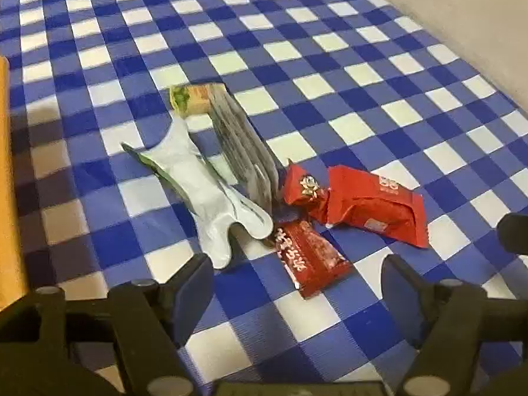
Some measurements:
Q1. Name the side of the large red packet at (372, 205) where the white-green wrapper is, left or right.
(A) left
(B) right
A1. A

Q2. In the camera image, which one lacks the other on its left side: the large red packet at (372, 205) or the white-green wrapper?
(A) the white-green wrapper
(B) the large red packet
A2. A

